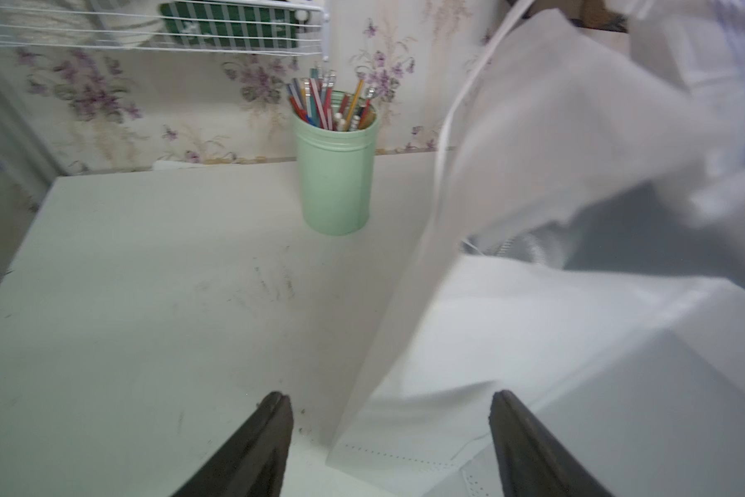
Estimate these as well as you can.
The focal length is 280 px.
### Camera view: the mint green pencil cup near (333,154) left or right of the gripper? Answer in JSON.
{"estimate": "left"}

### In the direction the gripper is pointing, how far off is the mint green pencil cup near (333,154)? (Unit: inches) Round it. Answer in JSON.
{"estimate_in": 11}

